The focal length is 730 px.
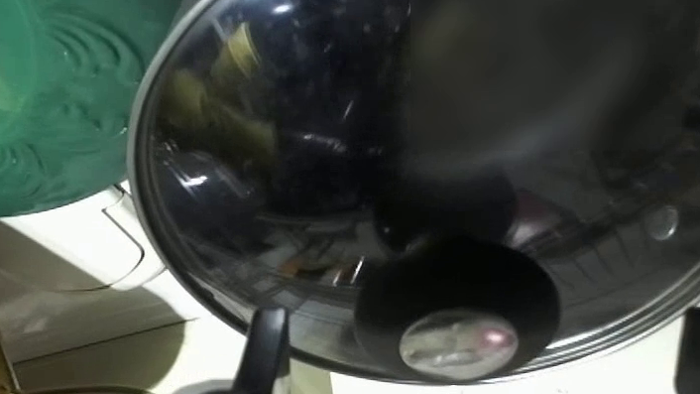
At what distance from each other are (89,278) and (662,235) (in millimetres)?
331

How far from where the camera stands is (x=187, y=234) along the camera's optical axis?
239mm

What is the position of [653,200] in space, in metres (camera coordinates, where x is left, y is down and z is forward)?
(-0.097, 0.001, 0.232)

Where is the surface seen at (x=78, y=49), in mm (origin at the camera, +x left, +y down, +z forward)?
(113, -61, 308)

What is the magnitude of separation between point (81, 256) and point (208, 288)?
8.13 inches

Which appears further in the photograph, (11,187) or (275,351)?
(11,187)

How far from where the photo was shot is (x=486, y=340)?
0.181m

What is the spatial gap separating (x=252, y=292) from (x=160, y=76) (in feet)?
0.289

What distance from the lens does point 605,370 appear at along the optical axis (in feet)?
1.219

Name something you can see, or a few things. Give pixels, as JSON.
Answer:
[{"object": "glass lid", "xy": [584, 76]}]

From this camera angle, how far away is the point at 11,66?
1.022 ft

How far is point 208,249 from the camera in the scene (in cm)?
24.3

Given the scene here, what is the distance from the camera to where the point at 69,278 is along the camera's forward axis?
0.440 metres

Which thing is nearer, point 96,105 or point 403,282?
point 403,282

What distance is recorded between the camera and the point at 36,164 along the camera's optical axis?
34.9 centimetres

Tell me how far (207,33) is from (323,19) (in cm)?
3.0

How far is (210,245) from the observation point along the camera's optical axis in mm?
243

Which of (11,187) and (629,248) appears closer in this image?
(629,248)
